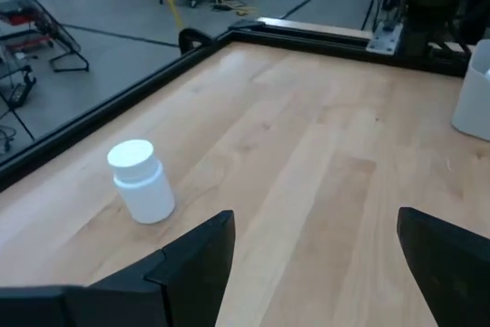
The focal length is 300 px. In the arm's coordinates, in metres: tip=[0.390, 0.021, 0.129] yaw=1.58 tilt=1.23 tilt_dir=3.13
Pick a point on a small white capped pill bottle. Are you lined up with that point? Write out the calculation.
Small white capped pill bottle: pixel (140, 182)
Where the gripper would land if it went straight down: below the image
Gap right in the image: about -0.127 m
Gap up in the image: about 0.105 m
Image right, in the arm's axes = (cos(yaw), sin(yaw)) = (cos(1.58), sin(1.58)) = (-0.009, 1.000)
Image up, in the arm's axes = (-sin(yaw), cos(yaw)) = (-1.000, -0.009)
Move = gap right * image right + gap up * image up = -0.127 * (-0.009, 1.000) + 0.105 * (-1.000, -0.009) = (-0.104, -0.128) m
New position = tip + move = (0.390, 0.021) + (-0.104, -0.128) = (0.286, -0.107) m
Length of the move = sqrt((-0.104)^2 + (-0.128)^2) = 0.165 m
Lined up (within 0.02 m)? 0.165 >= 0.02, so no
